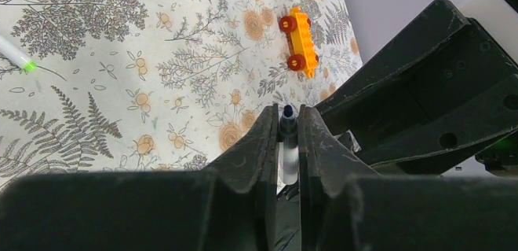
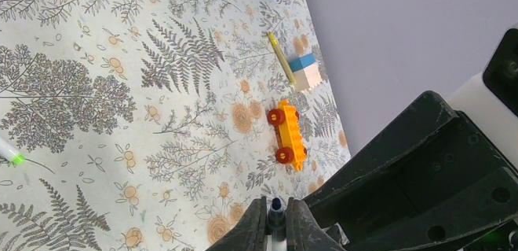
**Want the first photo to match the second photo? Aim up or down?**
up

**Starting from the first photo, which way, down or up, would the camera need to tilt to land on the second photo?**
up

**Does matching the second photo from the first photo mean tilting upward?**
yes

